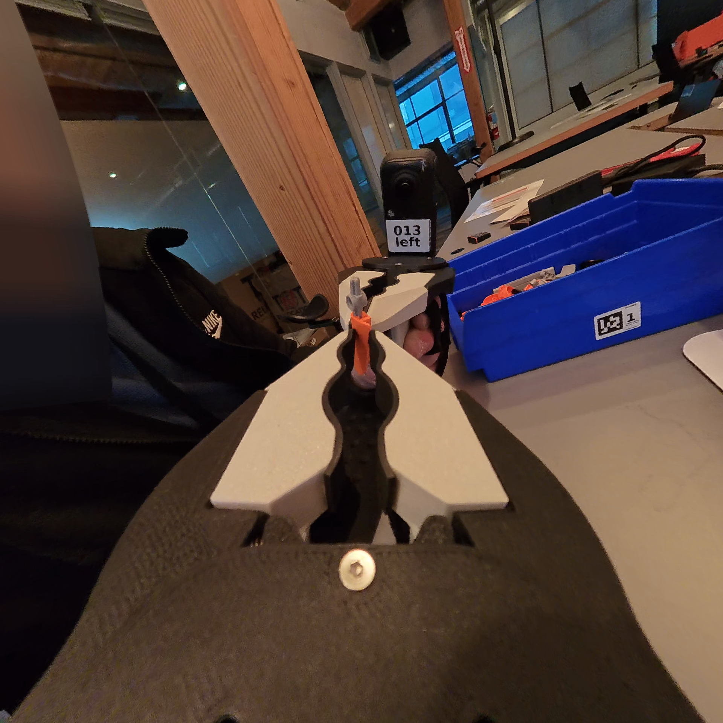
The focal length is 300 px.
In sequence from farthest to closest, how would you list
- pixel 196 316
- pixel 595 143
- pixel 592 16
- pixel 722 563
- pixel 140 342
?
pixel 592 16
pixel 595 143
pixel 196 316
pixel 140 342
pixel 722 563

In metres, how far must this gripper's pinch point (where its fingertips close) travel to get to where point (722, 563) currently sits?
0.230

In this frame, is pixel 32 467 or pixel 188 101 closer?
pixel 32 467

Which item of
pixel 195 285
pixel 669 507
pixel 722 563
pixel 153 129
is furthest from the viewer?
pixel 153 129

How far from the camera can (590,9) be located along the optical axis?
14.726 ft

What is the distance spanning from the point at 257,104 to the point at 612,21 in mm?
7117

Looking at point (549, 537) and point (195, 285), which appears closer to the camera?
point (549, 537)

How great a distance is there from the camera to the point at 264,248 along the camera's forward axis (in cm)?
307.5

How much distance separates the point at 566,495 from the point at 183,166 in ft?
10.824

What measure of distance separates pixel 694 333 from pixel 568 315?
4.58 inches

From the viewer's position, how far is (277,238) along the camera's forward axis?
2.409 ft

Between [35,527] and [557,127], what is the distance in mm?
2528

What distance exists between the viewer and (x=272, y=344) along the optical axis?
0.454 m

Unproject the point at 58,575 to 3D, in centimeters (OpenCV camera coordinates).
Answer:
(-20.1, 14.2, 20.1)

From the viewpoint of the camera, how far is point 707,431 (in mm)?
218

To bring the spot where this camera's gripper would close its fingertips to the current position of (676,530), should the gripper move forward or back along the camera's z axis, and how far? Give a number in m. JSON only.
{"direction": "forward", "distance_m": 0.029}

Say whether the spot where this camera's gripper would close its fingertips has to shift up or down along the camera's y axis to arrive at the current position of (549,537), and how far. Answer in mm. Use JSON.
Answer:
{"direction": "down", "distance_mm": 49}

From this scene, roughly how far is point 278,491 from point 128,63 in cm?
321.4

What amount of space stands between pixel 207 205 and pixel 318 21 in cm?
267.2

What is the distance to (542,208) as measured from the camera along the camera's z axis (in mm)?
615

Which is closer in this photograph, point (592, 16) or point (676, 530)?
point (676, 530)

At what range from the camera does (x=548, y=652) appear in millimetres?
41

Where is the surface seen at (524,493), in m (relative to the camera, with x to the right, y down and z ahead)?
(0.035, 0.029, 0.066)

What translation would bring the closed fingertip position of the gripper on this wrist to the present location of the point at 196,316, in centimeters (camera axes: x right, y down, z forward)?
(-19.9, -3.9, 21.2)

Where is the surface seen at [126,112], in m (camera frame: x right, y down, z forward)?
(-1.710, -1.808, 2.205)

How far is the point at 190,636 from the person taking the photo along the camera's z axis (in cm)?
4.2

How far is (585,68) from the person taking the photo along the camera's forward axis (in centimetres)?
480.0
